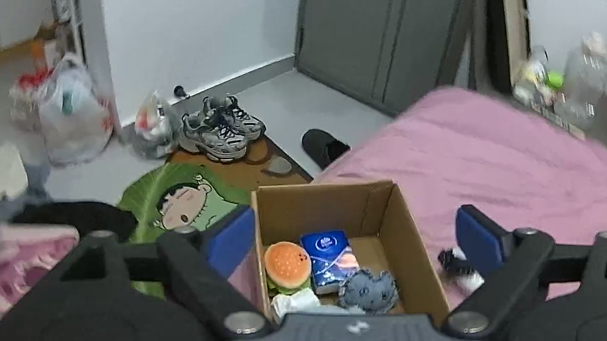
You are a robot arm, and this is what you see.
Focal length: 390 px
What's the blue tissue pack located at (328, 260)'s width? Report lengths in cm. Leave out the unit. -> 4.7
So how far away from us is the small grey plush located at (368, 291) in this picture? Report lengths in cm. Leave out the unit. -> 36.0
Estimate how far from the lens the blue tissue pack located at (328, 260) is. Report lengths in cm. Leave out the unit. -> 38.6
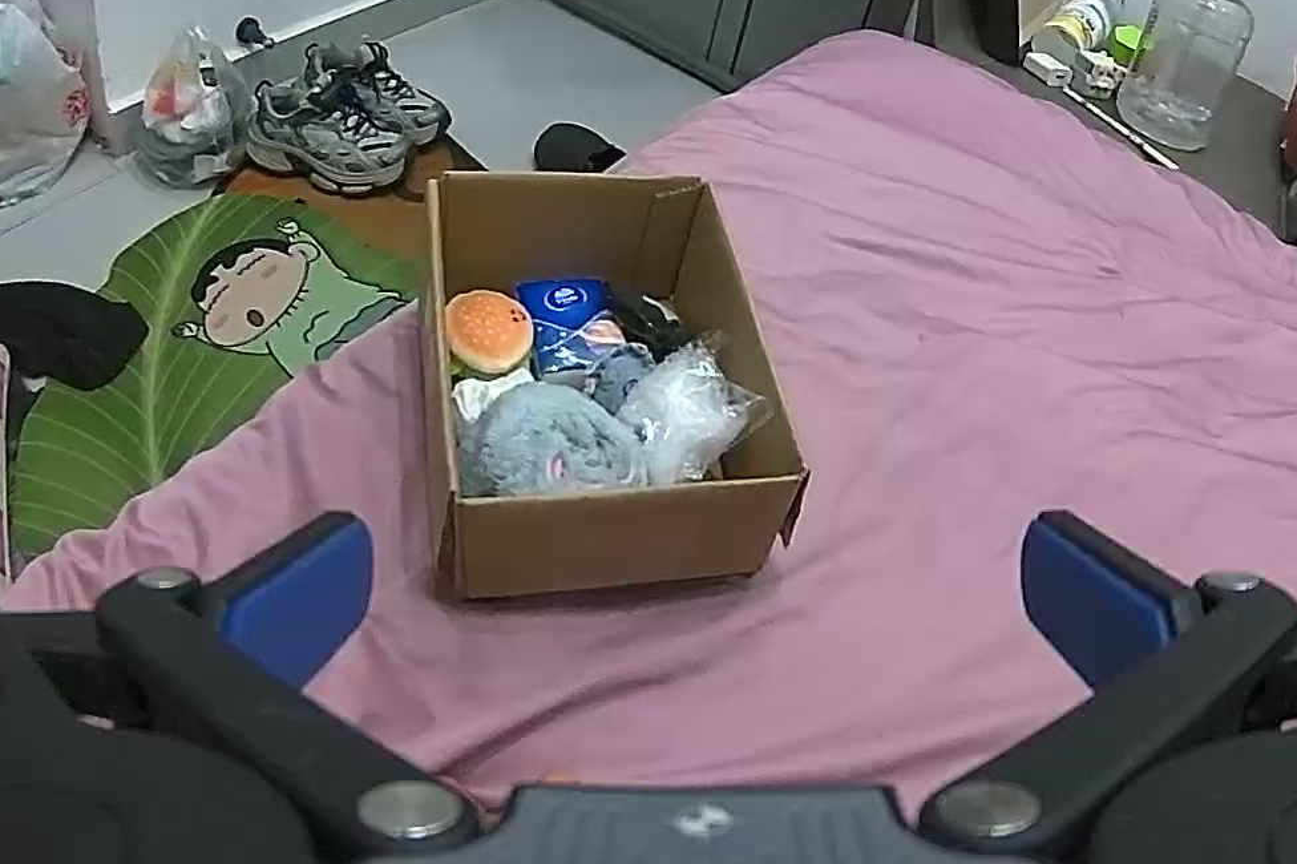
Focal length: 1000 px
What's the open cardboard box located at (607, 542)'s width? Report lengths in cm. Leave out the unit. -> 16.3
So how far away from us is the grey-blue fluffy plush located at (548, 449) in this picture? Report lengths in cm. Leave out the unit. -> 42.2
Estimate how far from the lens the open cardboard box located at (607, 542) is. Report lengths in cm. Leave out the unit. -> 41.3
